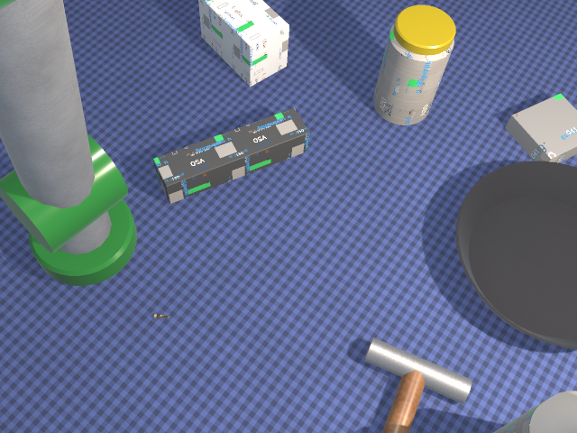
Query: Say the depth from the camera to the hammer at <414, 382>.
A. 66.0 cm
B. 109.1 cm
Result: A.
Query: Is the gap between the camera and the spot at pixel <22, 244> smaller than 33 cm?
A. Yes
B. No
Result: B.
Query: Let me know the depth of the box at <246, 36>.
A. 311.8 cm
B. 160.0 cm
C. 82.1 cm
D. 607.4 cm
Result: C.
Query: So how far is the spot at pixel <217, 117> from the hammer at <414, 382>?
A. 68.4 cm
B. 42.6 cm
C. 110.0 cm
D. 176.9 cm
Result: B.
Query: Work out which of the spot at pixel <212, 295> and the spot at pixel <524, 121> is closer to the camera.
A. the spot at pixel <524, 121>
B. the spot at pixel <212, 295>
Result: B.
